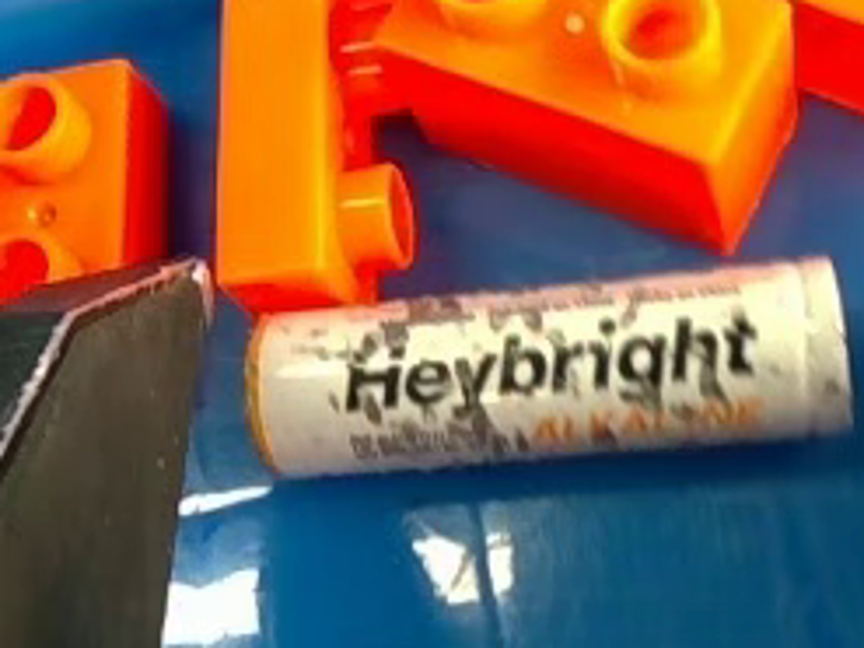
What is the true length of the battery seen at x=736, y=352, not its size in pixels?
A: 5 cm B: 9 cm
A

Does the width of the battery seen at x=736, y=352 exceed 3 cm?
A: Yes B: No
B

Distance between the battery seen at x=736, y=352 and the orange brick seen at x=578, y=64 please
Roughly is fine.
3 cm

